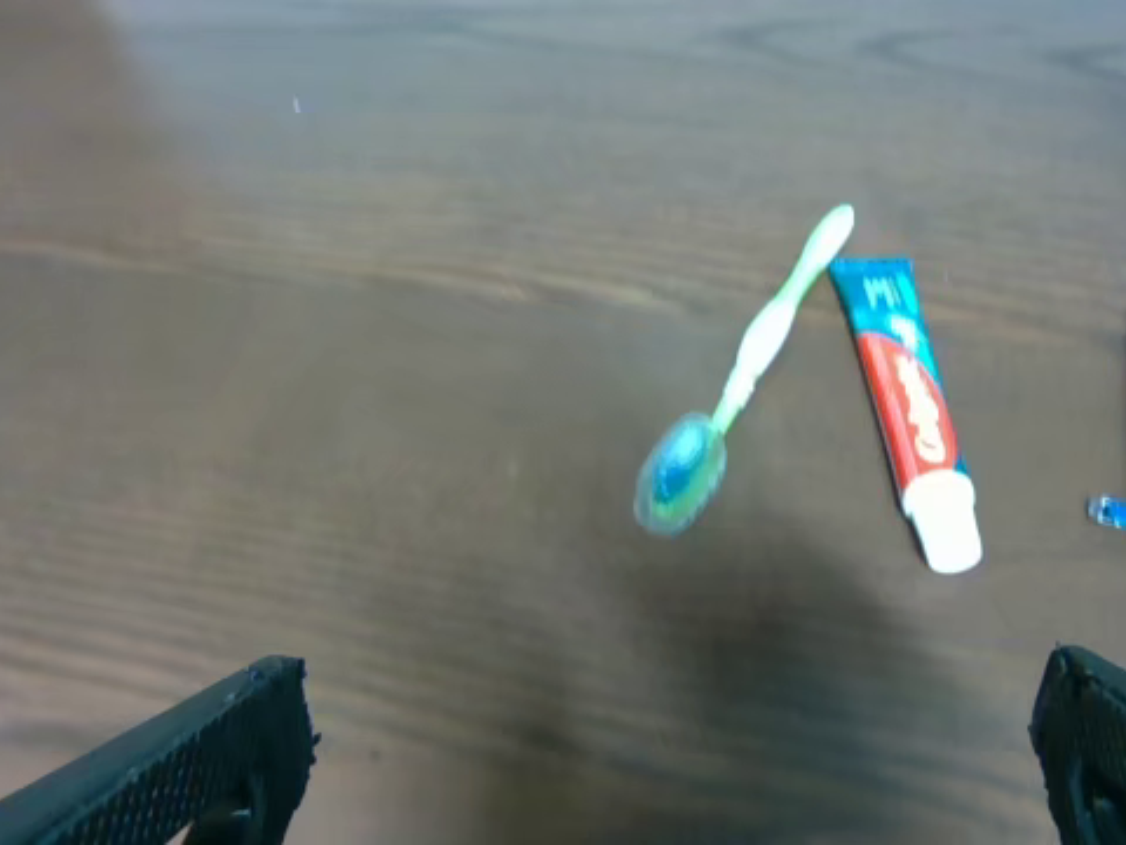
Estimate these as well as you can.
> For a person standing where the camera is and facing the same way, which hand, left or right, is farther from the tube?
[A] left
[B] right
A
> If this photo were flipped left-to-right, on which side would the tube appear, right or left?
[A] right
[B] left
B
